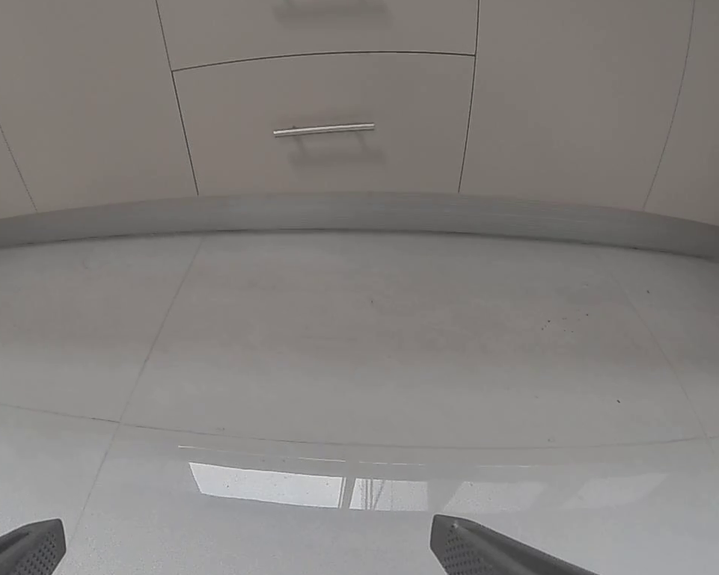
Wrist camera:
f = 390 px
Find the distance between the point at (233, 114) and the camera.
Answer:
~56.7 cm
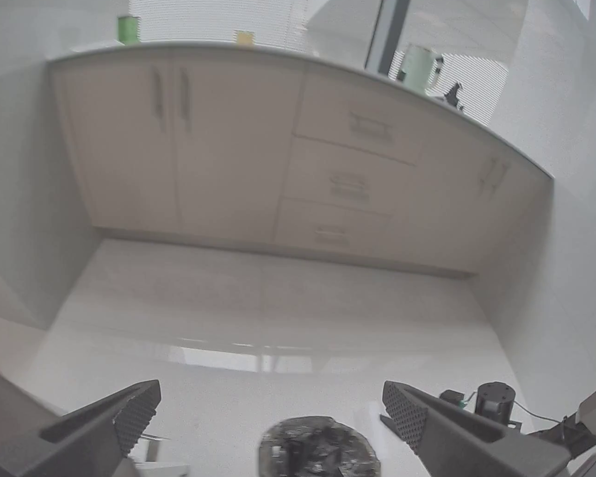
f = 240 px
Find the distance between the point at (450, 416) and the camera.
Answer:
~5.8 cm
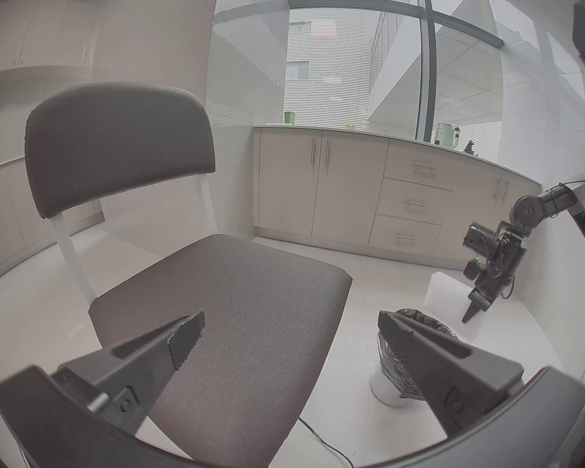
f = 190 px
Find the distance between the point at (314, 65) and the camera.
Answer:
~121.7 cm
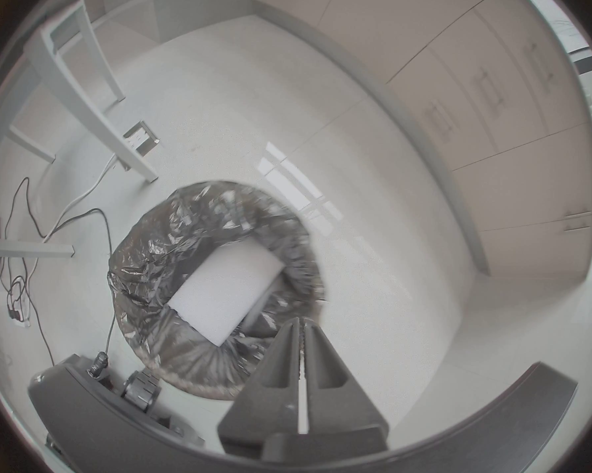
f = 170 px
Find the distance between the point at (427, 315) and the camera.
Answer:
~59.4 cm
